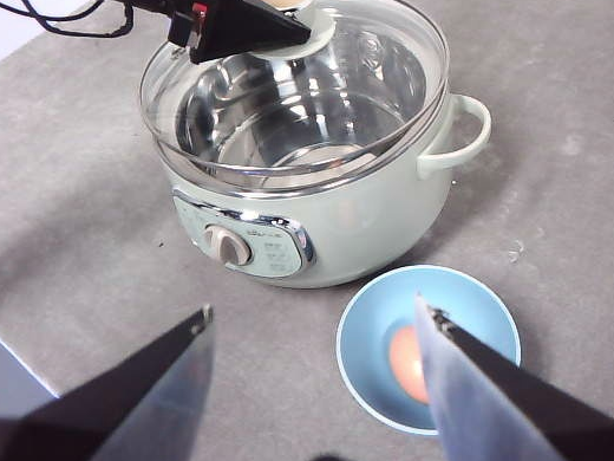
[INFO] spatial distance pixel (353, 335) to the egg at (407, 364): 0.04 m
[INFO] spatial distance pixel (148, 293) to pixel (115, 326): 0.04 m
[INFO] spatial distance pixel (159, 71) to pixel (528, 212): 0.34 m
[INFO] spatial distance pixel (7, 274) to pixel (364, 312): 0.37 m
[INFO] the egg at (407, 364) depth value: 0.37 m
